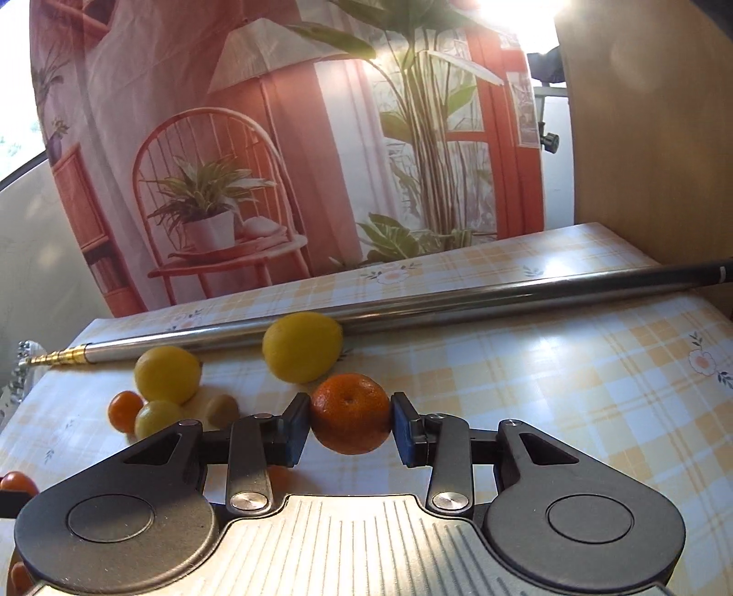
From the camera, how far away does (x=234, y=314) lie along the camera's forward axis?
0.407 m

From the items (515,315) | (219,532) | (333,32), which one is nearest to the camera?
(219,532)

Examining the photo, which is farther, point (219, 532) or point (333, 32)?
point (333, 32)

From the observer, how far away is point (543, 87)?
57.8cm

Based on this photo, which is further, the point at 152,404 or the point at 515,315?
the point at 515,315

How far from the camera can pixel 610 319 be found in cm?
23.4

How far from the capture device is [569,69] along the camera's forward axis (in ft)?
1.019

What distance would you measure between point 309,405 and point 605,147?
1.653ft

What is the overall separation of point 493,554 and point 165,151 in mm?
835

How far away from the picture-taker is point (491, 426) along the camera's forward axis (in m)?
0.191

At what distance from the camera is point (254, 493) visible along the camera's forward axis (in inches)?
2.36

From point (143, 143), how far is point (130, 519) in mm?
840

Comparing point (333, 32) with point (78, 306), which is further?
point (78, 306)

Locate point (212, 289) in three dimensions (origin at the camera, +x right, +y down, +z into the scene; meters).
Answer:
(-0.354, -0.080, 0.815)

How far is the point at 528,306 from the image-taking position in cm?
26.0

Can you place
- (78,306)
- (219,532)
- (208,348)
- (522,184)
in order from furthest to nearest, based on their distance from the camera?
1. (78,306)
2. (522,184)
3. (208,348)
4. (219,532)

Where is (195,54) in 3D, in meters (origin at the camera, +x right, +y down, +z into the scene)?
(-0.319, -0.539, 0.483)

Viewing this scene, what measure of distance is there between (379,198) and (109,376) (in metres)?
0.555

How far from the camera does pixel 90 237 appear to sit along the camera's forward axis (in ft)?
2.495

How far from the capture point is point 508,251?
1.254ft

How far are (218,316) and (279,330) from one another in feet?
0.659

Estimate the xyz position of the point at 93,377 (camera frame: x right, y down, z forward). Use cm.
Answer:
(-34.4, 7.6, 35.6)

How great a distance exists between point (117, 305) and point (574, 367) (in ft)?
3.696
